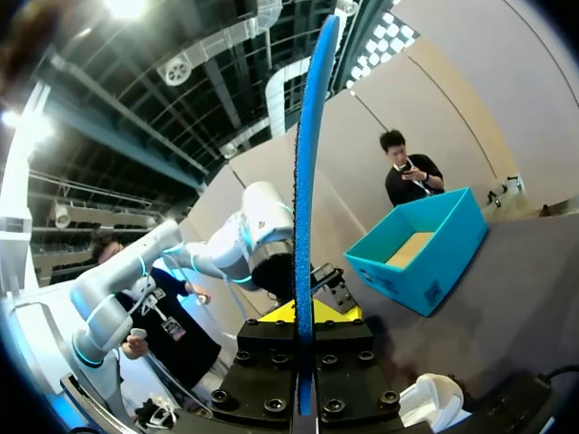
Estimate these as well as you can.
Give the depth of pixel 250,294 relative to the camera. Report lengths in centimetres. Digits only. 185
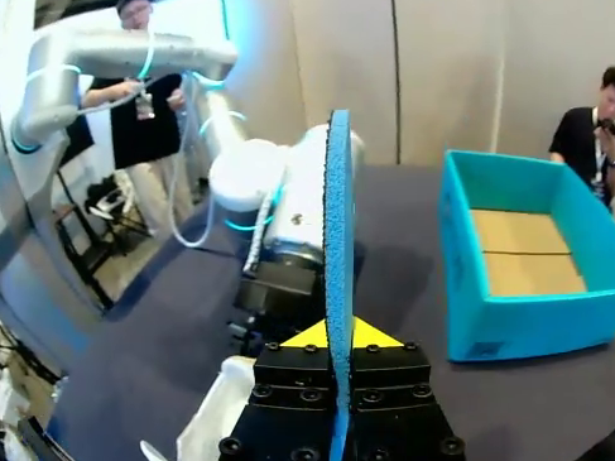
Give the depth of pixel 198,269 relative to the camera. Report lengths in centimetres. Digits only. 52
